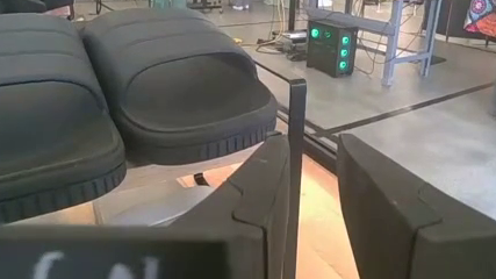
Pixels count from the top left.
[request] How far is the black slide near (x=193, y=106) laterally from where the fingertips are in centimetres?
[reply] Left: 5.3 cm.
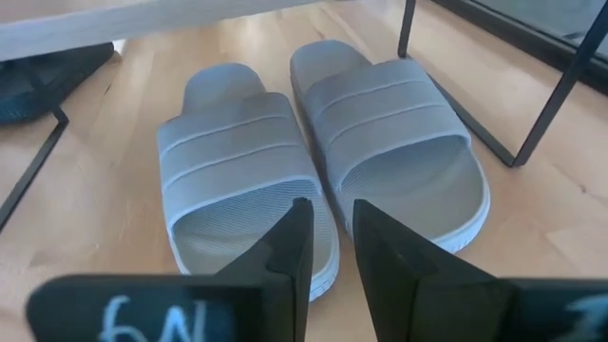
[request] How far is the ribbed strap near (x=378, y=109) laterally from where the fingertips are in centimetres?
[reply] Right: 3.7 cm.
